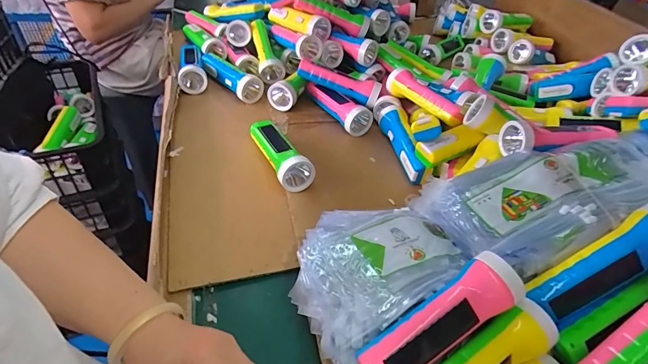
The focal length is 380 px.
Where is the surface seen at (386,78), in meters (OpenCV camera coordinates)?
(0.124, -0.206, 0.748)

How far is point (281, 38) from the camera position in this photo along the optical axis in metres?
0.814

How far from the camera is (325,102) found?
2.424 ft

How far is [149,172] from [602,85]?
1.243 meters

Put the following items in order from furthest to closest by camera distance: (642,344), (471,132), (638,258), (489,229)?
(471,132)
(489,229)
(638,258)
(642,344)

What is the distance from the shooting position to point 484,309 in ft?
1.132

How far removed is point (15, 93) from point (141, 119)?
1.096ft

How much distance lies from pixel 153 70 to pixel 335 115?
0.743 metres

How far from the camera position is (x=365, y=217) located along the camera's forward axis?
485 millimetres

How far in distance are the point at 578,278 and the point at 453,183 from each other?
0.173 meters

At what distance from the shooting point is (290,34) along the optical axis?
793 mm

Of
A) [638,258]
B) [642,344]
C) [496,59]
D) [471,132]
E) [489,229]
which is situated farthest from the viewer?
[496,59]

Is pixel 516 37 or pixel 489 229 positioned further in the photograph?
pixel 516 37

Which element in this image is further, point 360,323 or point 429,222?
point 429,222

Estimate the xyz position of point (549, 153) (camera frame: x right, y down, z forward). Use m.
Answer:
(0.284, -0.035, 0.471)

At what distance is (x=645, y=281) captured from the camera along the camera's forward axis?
353 mm

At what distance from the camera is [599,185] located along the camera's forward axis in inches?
17.28

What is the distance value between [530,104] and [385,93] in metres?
0.298

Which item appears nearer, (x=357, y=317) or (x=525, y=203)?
(x=357, y=317)

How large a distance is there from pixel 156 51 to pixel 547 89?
1.055 metres

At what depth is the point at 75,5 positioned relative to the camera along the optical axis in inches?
35.89

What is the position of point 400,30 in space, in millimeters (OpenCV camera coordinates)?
(183, -365, 904)

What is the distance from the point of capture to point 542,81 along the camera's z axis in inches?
29.13
